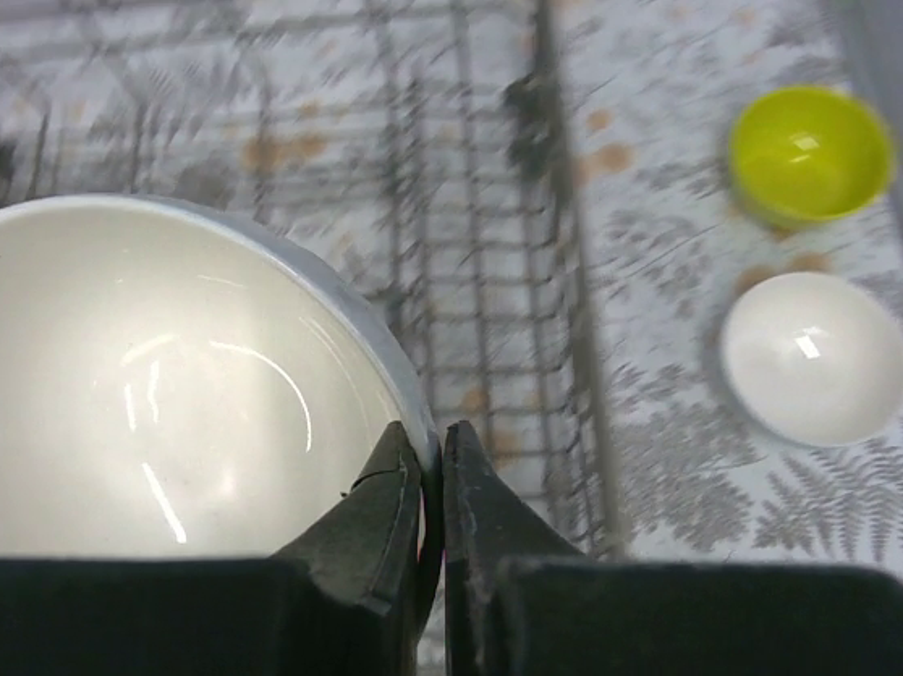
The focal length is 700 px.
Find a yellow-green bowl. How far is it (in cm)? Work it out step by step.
Location: (809, 136)
Opposite edges: (795, 87), (825, 220)
Span in the image = √((825 - 795)² + (220 - 87)²) = 136 px
Real span ≈ 10.4 cm
Distance from the camera = focal length · real span / span in the image = 700 · 10.4 / 136 = 53.5 cm
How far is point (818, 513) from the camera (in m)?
0.481
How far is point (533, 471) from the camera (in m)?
0.507
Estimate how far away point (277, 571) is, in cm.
3.4
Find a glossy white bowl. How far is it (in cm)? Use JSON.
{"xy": [128, 387], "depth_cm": 17.1}
